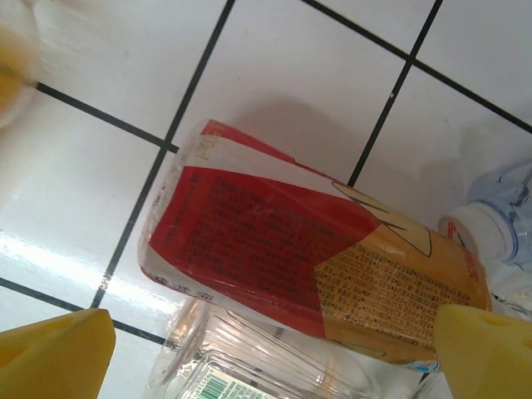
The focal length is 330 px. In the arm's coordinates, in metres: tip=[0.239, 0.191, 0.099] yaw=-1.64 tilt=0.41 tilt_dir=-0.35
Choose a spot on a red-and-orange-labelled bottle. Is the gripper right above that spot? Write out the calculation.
Red-and-orange-labelled bottle: pixel (307, 275)
Where the gripper would land: (265, 296)
Offset right in the image ≈ 0.015 m
Offset up in the image ≈ 0.007 m
Image right, in the arm's axes = (cos(yaw), sin(yaw)) = (cos(-1.64), sin(-1.64)) = (-0.069, -0.998)
Image up, in the arm's axes = (-sin(yaw), cos(yaw)) = (0.998, -0.069)
Move = offset right × image right + offset up × image up = 0.015 × (-0.069, -0.998) + 0.007 × (0.998, -0.069) = (0.006, -0.015) m
New position = tip + move = (0.239, 0.191) + (0.006, -0.015) = (0.245, 0.176) m
Length of the move = √(0.006² + (-0.015)²) = 0.016 m
Lined up (within 0.02 m)? 0.016 < 0.02, so yes
